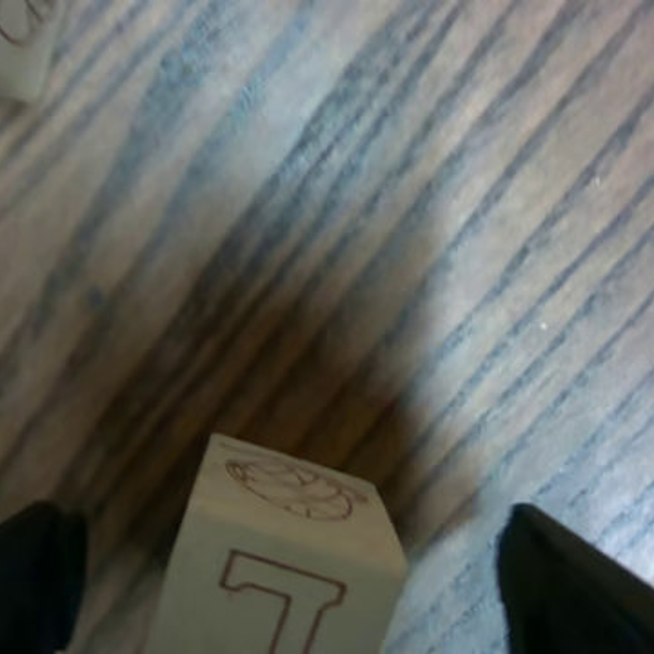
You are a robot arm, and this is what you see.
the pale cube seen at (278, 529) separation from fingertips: 0.02 m
